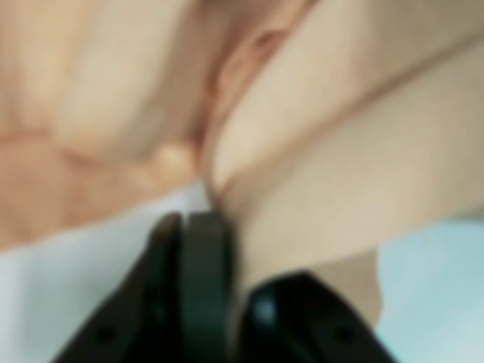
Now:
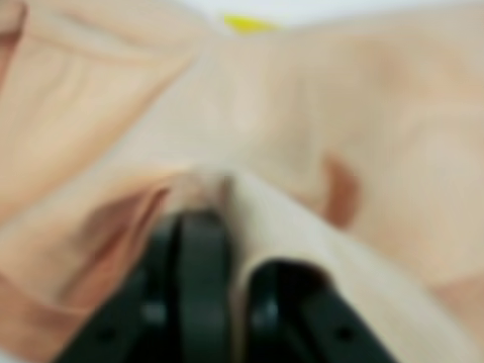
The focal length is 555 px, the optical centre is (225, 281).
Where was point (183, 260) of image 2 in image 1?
on the gripper
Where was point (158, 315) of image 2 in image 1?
on the gripper
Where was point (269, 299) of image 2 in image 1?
on the gripper
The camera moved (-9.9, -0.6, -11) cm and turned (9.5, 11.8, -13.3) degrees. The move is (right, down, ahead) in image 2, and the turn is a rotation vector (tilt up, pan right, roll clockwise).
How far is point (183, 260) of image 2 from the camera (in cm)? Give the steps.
Match in image 1: it moves with the camera, so can't triangulate
Estimated depth: about 9.7 cm
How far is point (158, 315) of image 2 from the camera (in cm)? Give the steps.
Match in image 1: it moves with the camera, so can't triangulate
Estimated depth: about 9.2 cm
